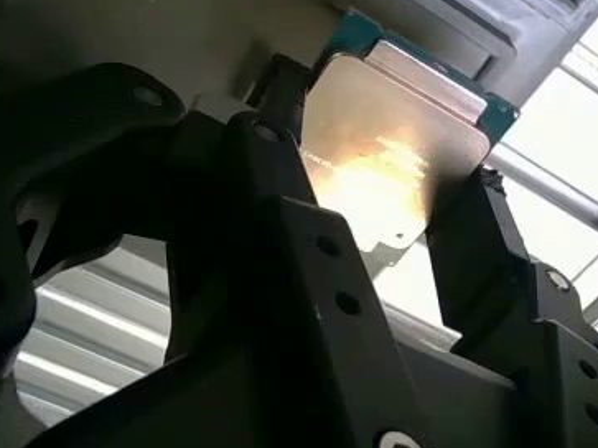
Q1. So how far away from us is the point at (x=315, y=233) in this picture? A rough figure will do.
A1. 3 inches

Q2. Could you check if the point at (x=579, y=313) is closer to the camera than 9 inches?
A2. Yes

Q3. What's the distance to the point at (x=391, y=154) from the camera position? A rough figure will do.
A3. 6 inches

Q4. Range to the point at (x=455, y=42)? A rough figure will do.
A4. 7 inches

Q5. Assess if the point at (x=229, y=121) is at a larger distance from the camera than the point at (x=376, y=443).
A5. Yes

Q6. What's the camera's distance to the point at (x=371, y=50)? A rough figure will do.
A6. 5 inches

